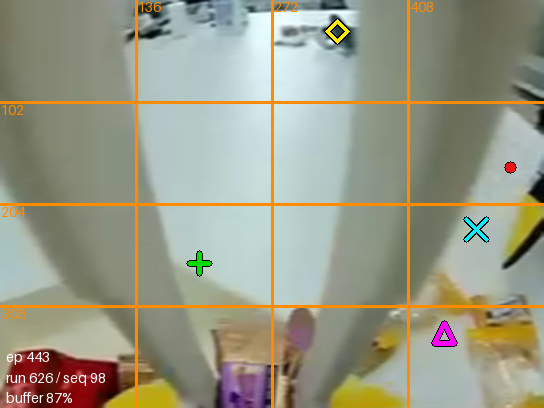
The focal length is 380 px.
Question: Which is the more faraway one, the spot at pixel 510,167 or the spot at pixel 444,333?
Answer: As for the spot at pixel 510,167 and the spot at pixel 444,333, the farther away is the spot at pixel 510,167.

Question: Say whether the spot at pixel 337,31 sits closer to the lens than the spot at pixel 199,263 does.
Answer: No.

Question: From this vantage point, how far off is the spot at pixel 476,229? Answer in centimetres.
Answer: In camera coordinates, the spot at pixel 476,229 has a depth of 26.3 cm.

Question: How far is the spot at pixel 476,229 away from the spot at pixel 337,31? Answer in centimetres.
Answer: Measured point to point, the spot at pixel 476,229 and the spot at pixel 337,31 are 60.6 cm apart.

